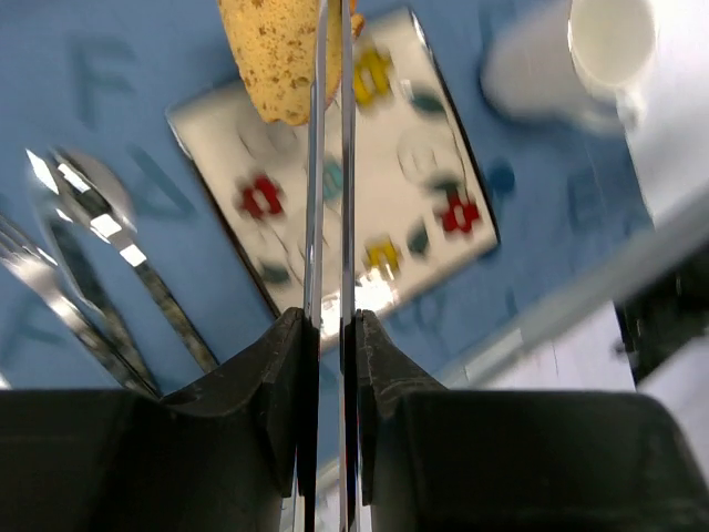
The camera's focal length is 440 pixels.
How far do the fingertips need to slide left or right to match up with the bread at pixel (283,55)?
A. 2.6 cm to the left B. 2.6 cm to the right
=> A
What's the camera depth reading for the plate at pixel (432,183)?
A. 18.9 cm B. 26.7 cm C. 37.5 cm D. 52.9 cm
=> C
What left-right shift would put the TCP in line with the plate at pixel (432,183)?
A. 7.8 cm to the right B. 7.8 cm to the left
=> A
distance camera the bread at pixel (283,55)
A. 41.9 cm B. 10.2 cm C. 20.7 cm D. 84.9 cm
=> C
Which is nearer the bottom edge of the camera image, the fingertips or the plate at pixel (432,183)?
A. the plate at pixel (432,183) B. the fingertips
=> B
